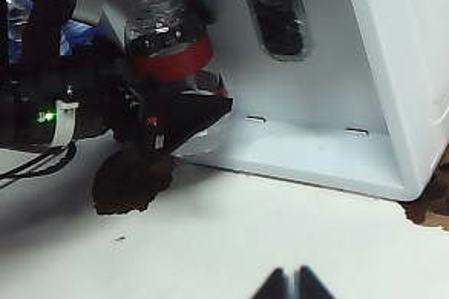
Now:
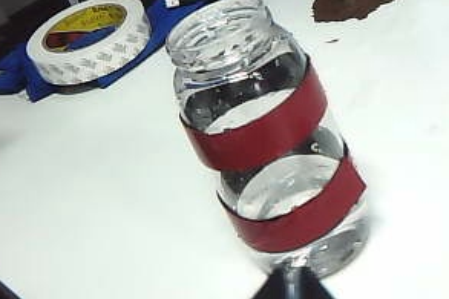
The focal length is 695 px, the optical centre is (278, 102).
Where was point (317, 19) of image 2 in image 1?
[100, 210]
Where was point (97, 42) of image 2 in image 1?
out of view
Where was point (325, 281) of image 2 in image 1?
out of view
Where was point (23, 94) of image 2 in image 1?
out of view
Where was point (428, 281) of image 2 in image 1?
out of view
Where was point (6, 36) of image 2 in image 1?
out of view
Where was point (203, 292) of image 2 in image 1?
out of view
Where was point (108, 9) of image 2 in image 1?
out of view
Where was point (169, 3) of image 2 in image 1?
out of view
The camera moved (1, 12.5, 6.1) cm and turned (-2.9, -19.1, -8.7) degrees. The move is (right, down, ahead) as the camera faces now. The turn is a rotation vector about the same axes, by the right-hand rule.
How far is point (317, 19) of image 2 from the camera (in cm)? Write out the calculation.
In image 1: (100, 210)
Lens distortion: small
Corrected for the turn = (100, 210) rotated by (2.9, 19.1, 8.7) degrees = (324, 161)
Disparity in y = 161 - 19 = 142 px
Pixels from centre = 161 - 102 = 59 px
Depth = (focal length * move down - pixels from centre * move ahead) / disparity = (695 * 12.5 - 59 * 6.1) / 142 = (8687.5 - 359.9) / 142 = 8327.6 / 142 = 58.6 cm
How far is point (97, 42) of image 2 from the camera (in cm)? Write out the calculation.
In image 1: out of view, so can't triangulate
Depth by eye ~ 62.6 cm
